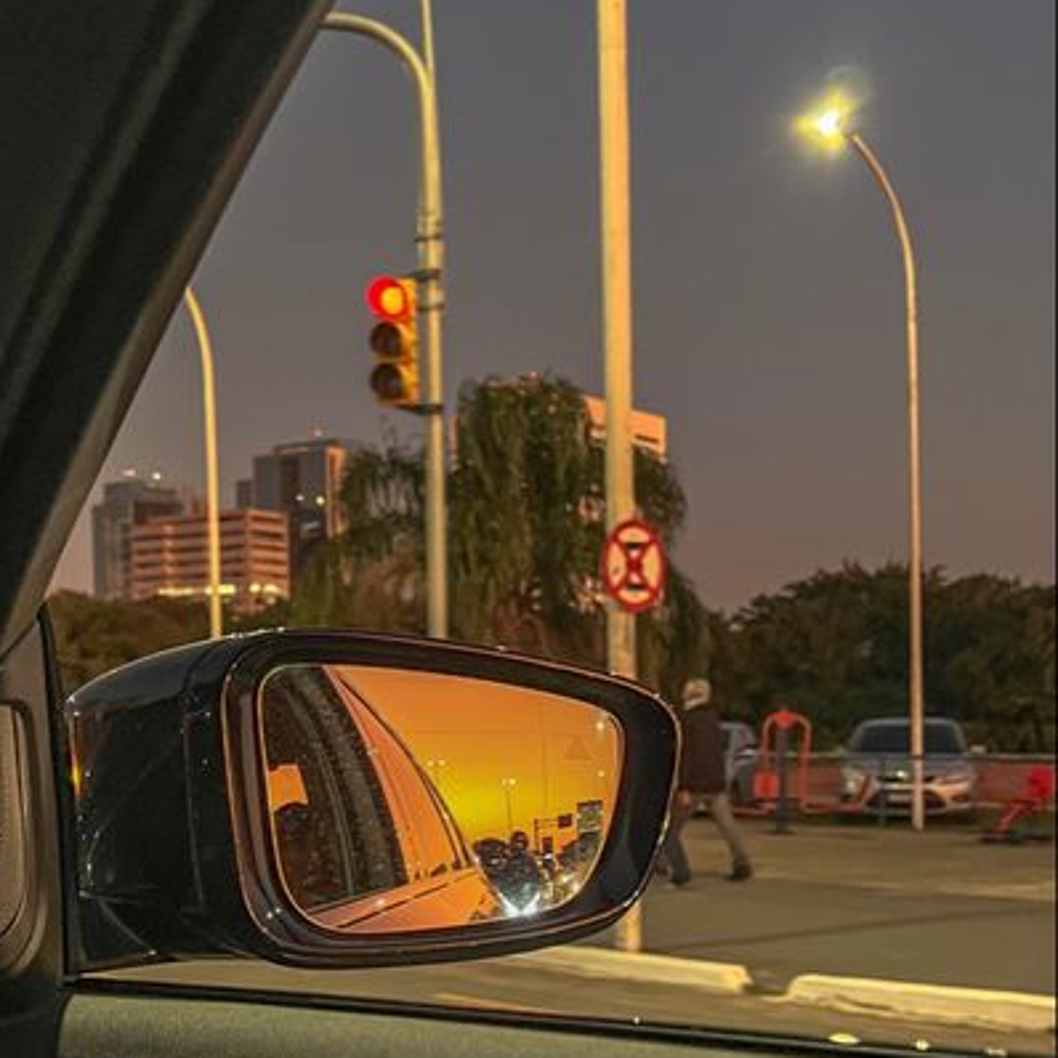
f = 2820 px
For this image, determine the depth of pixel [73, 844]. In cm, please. 126.2 centimetres, roughly.
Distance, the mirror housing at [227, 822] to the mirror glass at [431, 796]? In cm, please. Just about 11.2 centimetres.
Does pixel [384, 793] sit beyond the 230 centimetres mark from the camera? no
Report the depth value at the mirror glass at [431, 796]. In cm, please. It's roughly 121.9 centimetres from the lens.
